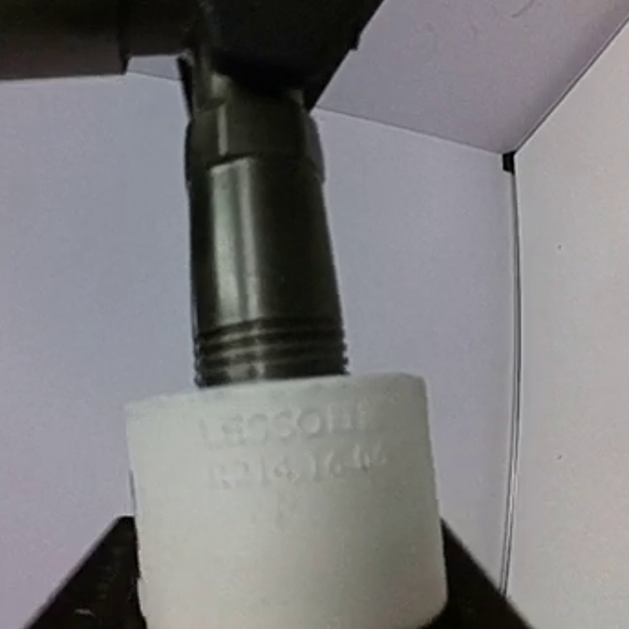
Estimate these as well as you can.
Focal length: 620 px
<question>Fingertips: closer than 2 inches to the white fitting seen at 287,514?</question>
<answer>yes</answer>
